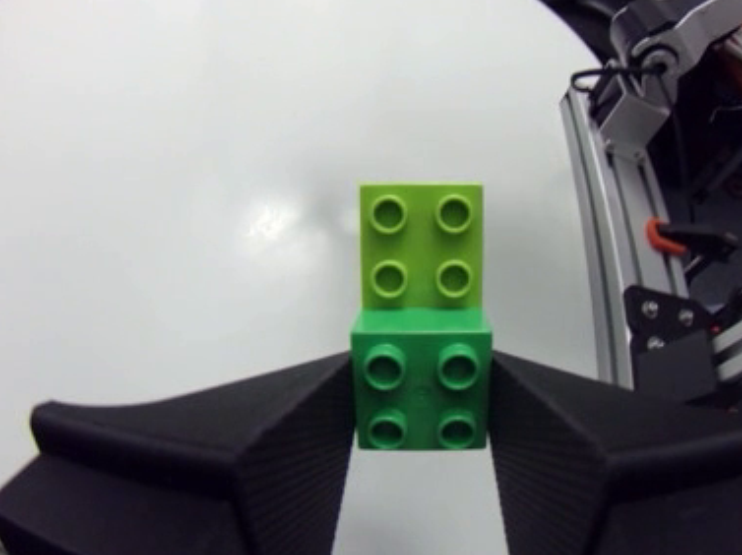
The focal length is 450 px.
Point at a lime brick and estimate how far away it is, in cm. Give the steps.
Location: (420, 217)
Opposite edges: (421, 185), (421, 306)
Span in pixels = 306 - 185 = 121 px
Actual span ≈ 2.9 cm
Distance from the camera = focal length · actual span / span in pixels = 450 · 2.9 / 121 = 10.8 cm
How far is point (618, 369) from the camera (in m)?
0.279
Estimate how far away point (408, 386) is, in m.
0.094
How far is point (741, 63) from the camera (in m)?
1.413
